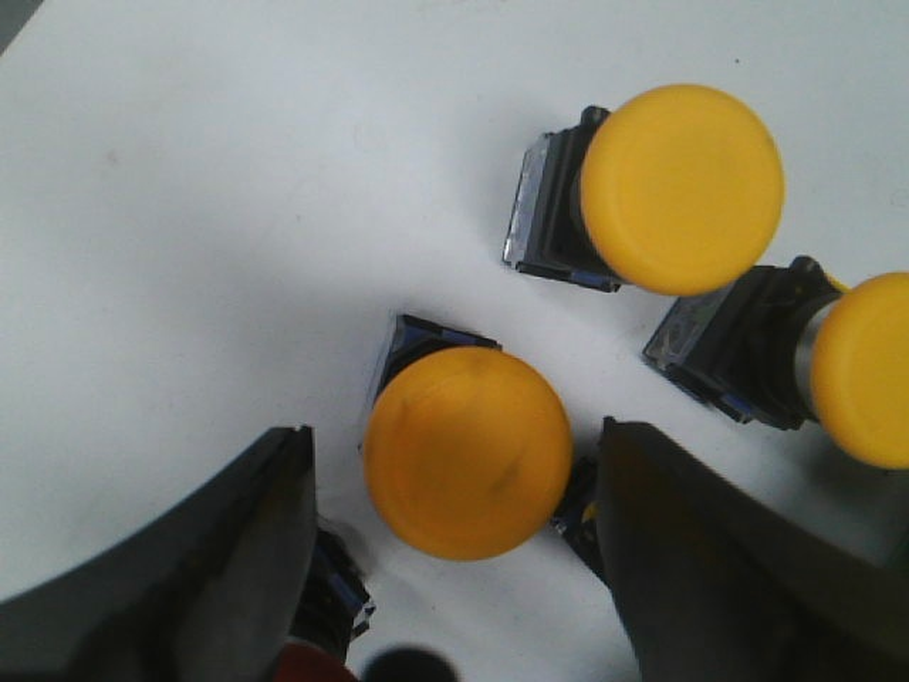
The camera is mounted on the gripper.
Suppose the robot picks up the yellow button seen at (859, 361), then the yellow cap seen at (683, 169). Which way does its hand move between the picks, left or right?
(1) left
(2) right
(1) left

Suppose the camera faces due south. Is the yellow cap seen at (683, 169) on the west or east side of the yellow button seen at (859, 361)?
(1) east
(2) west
(1) east

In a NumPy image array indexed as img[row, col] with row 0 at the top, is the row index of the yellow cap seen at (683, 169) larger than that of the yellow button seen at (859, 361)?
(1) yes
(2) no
(2) no

